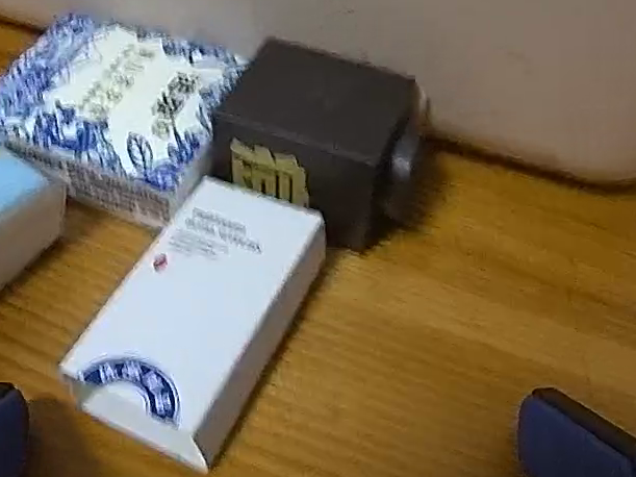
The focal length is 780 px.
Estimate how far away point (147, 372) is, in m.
0.14
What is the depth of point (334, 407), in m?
0.16
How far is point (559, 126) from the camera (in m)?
0.18
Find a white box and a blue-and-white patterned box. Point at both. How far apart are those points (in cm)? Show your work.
White box: pixel (172, 358), depth ≈ 14.8 cm
Blue-and-white patterned box: pixel (108, 105), depth ≈ 18.4 cm
Gap in the image plane ≈ 5.8 cm
Depth gap = 18.4 - 14.8 = 3.6 cm
Total distance = sqrt(gap in the image plane^2 + depth gap^2) = sqrt(5.8^2 + 3.6^2) = 6.8 cm
